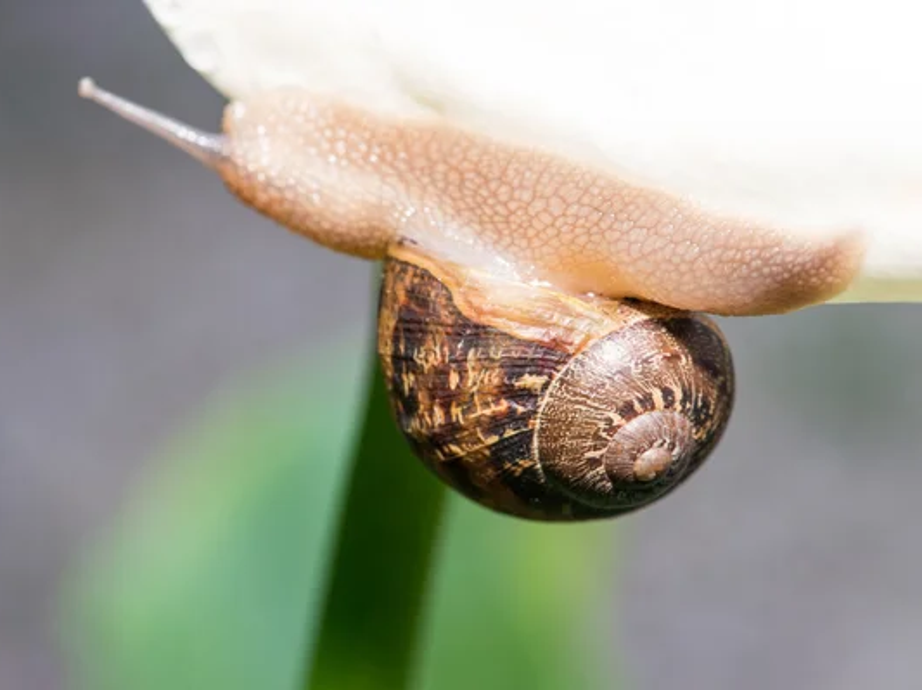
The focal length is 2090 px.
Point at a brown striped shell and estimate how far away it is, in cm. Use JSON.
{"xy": [549, 391], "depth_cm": 17.7}
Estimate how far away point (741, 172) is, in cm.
16.5
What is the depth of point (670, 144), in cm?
16.6
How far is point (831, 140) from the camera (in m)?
0.160
